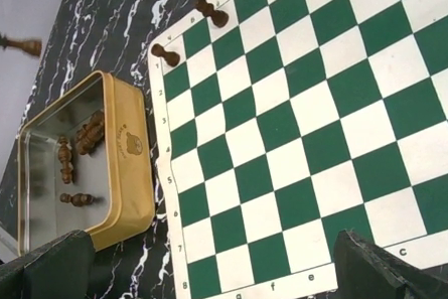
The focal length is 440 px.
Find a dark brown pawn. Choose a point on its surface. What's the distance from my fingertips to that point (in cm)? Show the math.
Where the fingertips would meet: pixel (210, 241), depth ~ 14.9 cm
Dark brown pawn: pixel (215, 14), depth ~ 44.8 cm
Forward = object depth - fingertip depth = 44.8 - 14.9 = 29.9 cm
Right of the fingertips ~ -1.0 cm
Down from the fingertips ~ -19.8 cm
Distance = sqrt(forward**2 + right**2 + down**2) = sqrt(29.9**2 + (-1.0)**2 + (-19.8)**2) = 35.9 cm
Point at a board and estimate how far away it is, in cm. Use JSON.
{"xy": [352, 114], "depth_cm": 35.1}
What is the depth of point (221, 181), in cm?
42.1
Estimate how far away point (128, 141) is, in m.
0.472
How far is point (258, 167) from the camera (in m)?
0.397
